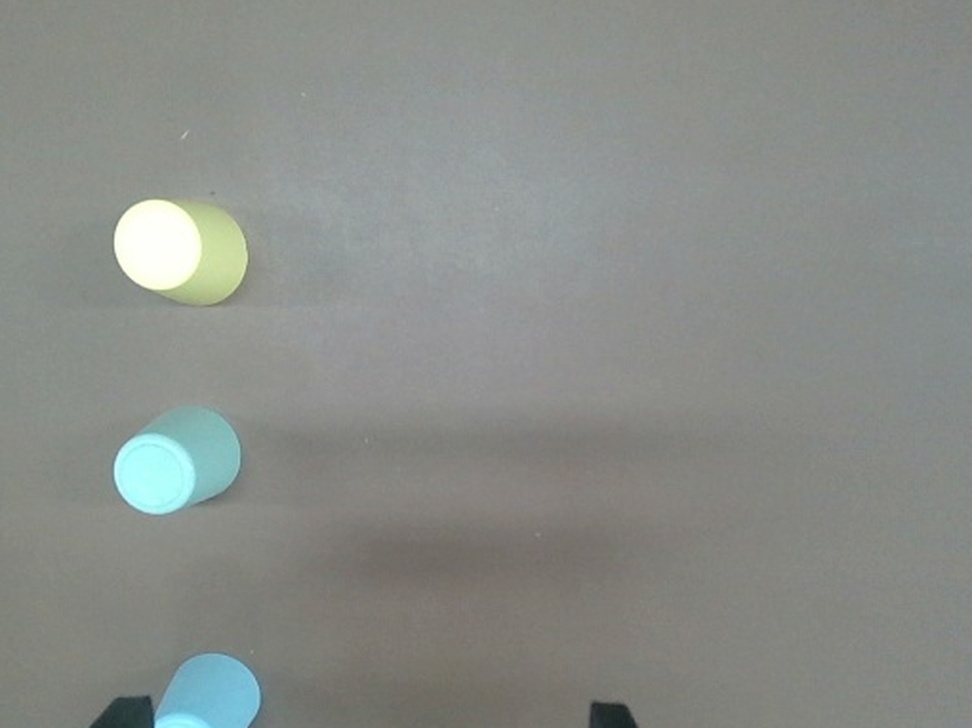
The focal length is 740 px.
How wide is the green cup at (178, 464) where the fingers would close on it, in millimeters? About 65 millimeters.
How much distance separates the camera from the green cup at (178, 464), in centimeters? Maybe 48.2 centimeters.
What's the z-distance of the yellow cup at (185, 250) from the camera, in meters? The yellow cup at (185, 250) sits about 0.472 meters away.
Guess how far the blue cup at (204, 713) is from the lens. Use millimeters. Approximately 533 millimeters.
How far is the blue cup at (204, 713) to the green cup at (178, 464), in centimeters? About 18.9 centimeters.
